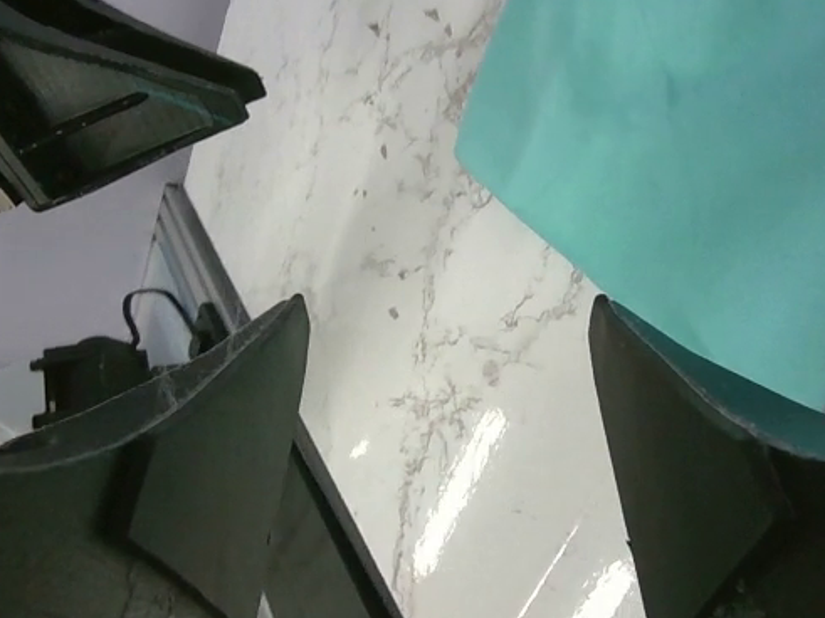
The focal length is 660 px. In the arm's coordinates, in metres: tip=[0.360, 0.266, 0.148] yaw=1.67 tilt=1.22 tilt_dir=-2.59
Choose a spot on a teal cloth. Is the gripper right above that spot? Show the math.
Teal cloth: at (733, 98)
Going straight down, the gripper lands at: (726, 314)
Error right in the picture ≈ 0.014 m
Error up in the picture ≈ 0.073 m
Picture right, in the arm's axes = (cos(yaw), sin(yaw)) = (cos(1.67), sin(1.67)) = (-0.099, 0.995)
Picture up, in the arm's axes = (-sin(yaw), cos(yaw)) = (-0.995, -0.099)
Move = error right · picture right + error up · picture up = 0.014 · (-0.099, 0.995) + 0.073 · (-0.995, -0.099) = (-0.074, 0.007) m
Target = tip + move = (0.360, 0.266) + (-0.074, 0.007) = (0.286, 0.273) m
Distance to move = √((-0.074)² + 0.007²) = 0.074 m
Lined up (within 0.02 m)? 0.074 ≥ 0.02, so no
